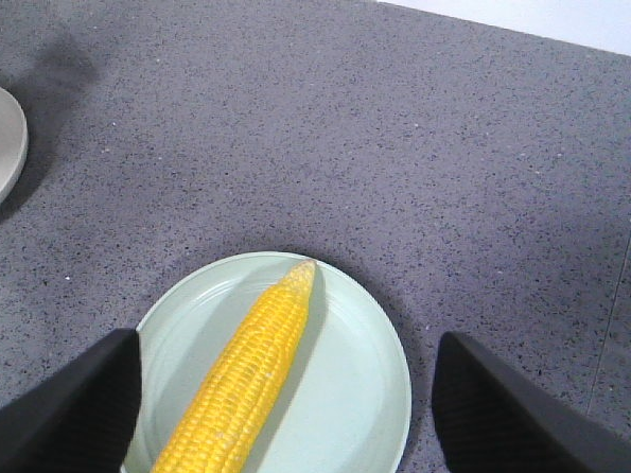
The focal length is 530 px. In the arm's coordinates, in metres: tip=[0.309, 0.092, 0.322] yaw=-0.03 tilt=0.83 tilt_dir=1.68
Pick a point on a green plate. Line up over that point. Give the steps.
Green plate: pixel (328, 450)
Going straight down, the gripper lands at: (341, 450)
Error right in the image: about -0.009 m
Error up in the image: about 0.000 m
Image right, in the arm's axes = (cos(yaw), sin(yaw)) = (cos(-0.03), sin(-0.03)) = (1.000, -0.030)
Image up, in the arm's axes = (-sin(yaw), cos(yaw)) = (0.030, 1.000)
Move = error right * image right + error up * image up = -0.009 * (1.000, -0.030) + 0.000 * (0.030, 1.000) = (-0.009, 0.000) m
Target = tip + move = (0.309, 0.092) + (-0.009, 0.000) = (0.300, 0.092) m
Distance to move = sqrt((-0.009)^2 + 0.000^2) = 0.009 m
Lined up before the move (within 0.02 m)? 0.009 < 0.02, so yes
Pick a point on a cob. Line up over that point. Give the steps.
Cob: pixel (200, 461)
Going straight down, the gripper lands at: (341, 450)
Error right in the image: about -0.079 m
Error up in the image: about -0.009 m
Image right, in the arm's axes = (cos(yaw), sin(yaw)) = (cos(-0.03), sin(-0.03)) = (1.000, -0.030)
Image up, in the arm's axes = (-sin(yaw), cos(yaw)) = (0.030, 1.000)
Move = error right * image right + error up * image up = -0.079 * (1.000, -0.030) + (-0.009) * (0.030, 1.000) = (-0.079, -0.007) m
Target = tip + move = (0.309, 0.092) + (-0.079, -0.007) = (0.230, 0.085) m
Distance to move = sqrt((-0.079)^2 + (-0.007)^2) = 0.079 m
Lined up before the move (within 0.02 m)? 0.079 >= 0.02, so no
